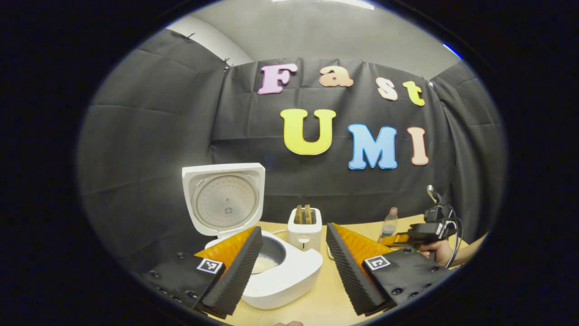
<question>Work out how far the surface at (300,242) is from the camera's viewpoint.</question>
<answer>The depth is 48.0 centimetres.</answer>
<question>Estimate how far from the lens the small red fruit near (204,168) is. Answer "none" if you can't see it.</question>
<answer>none</answer>
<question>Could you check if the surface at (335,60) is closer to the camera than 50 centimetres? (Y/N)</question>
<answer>N</answer>
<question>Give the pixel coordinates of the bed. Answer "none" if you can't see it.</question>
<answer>none</answer>
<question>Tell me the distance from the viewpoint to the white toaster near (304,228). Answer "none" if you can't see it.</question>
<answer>49.9 centimetres.</answer>
